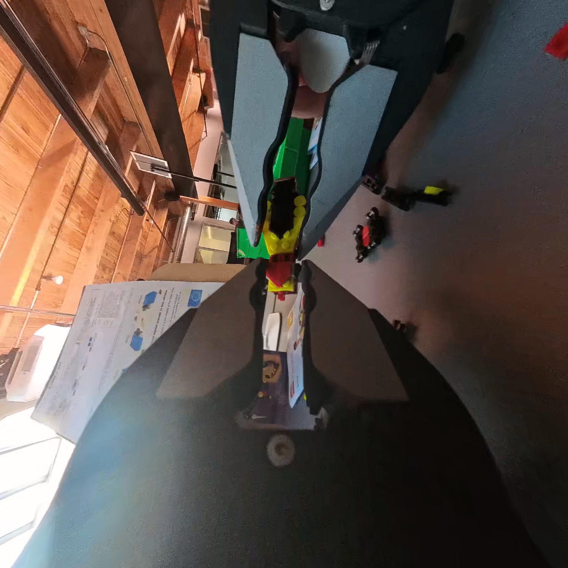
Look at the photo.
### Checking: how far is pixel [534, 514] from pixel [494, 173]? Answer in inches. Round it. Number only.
4

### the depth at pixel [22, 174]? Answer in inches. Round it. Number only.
109

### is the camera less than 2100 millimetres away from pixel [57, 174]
No.

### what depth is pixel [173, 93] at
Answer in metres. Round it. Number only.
4.08

